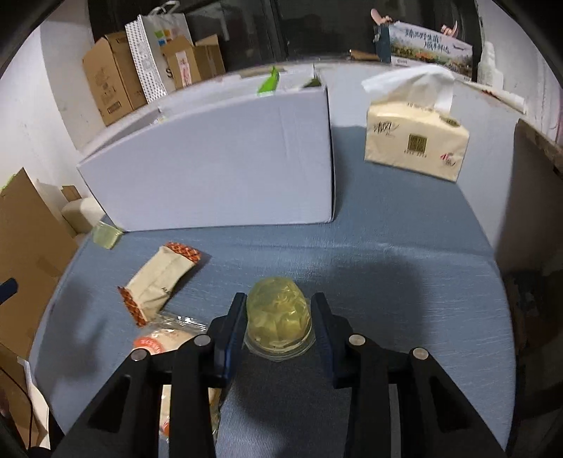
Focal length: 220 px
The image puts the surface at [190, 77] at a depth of 23 in.
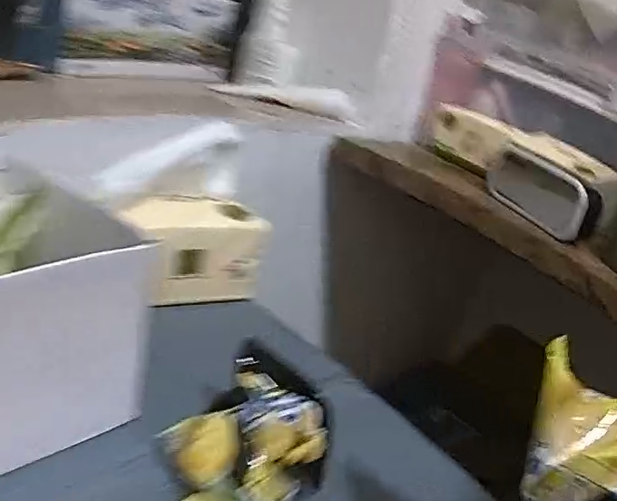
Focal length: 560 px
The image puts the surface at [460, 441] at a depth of 48 in.
